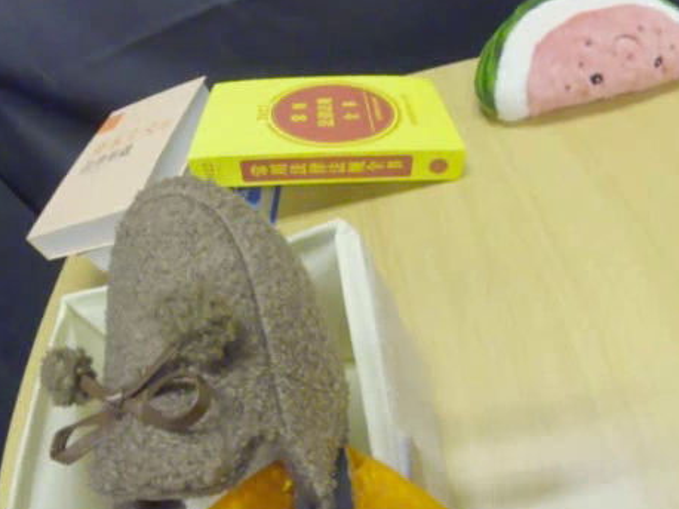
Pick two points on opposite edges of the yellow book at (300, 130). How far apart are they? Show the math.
Real span ~ 26.8 cm
Endpoints: (196, 134), (456, 126)
Span in the image = sqrt((456 - 196)**2 + (134 - 126)**2) = 260 px
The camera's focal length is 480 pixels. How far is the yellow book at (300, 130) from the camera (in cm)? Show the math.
Distance from the camera = focal length * real span / span in the image = 480 * 26.8 / 260 = 49.5 cm
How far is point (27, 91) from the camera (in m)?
0.715
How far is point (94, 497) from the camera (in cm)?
20.5
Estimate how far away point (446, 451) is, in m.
0.290
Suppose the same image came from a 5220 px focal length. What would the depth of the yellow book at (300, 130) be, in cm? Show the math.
Distance from the camera = focal length * real span / span in the image = 5220 * 26.8 / 260 = 538.1 cm
